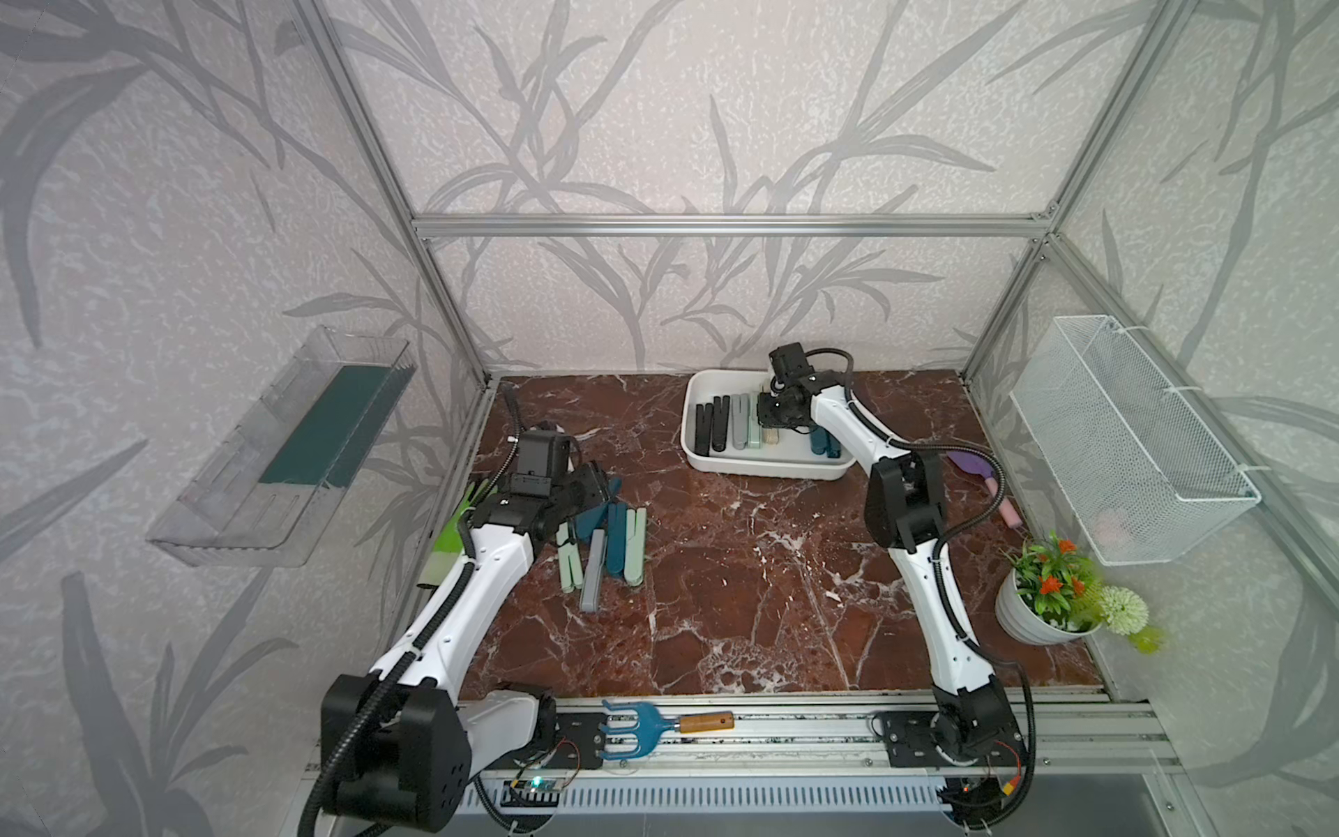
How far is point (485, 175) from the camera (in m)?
0.907
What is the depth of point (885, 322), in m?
1.171
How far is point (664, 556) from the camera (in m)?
0.941
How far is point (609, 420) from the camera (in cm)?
115.0
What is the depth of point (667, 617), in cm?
86.9
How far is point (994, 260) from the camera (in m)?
1.043
